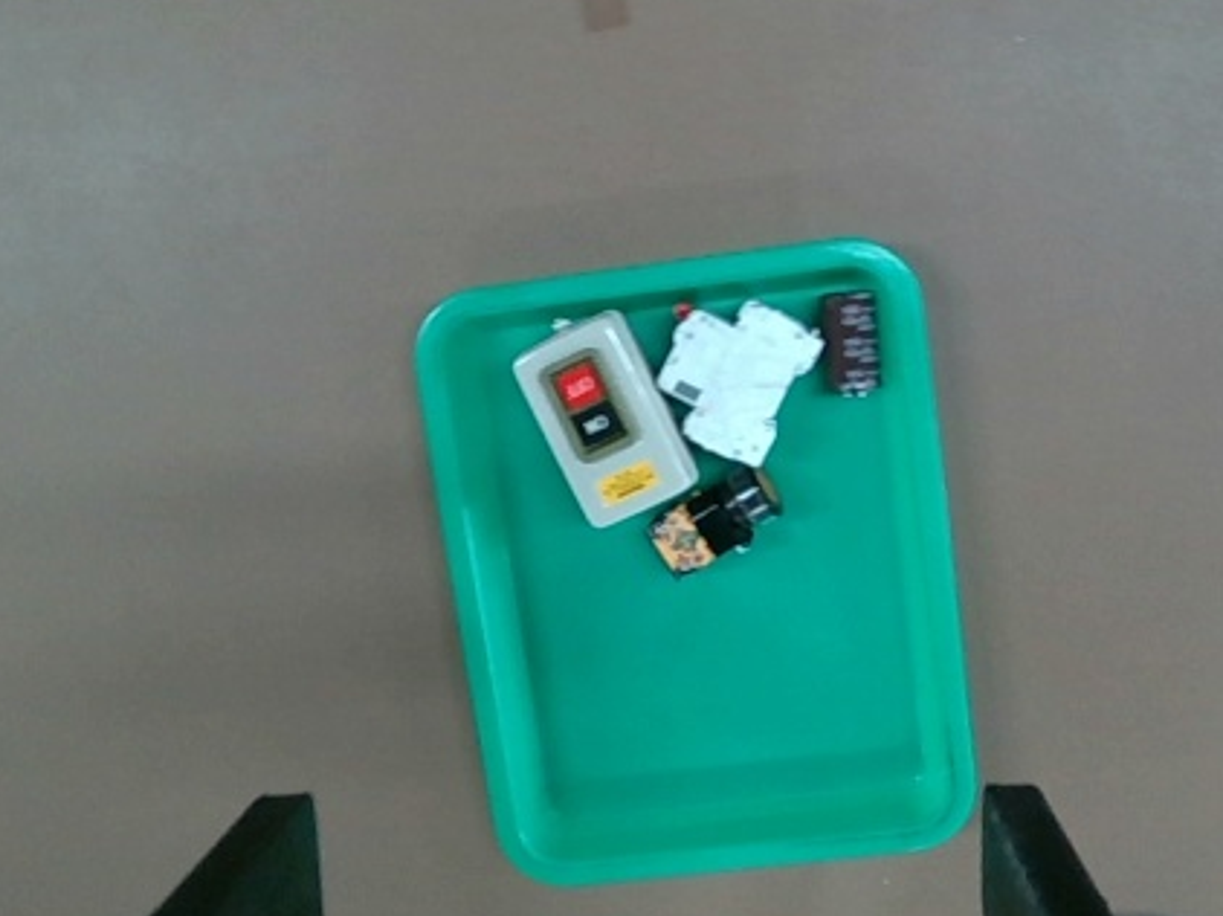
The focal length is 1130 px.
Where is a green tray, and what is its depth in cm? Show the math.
Position in the image: (760, 708)
Endpoints: (661, 265), (740, 866)
Span in the image = √((740 − 661)² + (866 − 265)²) = 606 px
Physical span ≈ 32.8 cm
Depth = focal length × physical span ÷ span in the image = 1130 × 32.8 ÷ 606 = 61.2 cm
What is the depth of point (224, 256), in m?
0.605
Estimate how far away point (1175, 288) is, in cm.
58.3
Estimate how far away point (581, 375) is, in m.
0.552
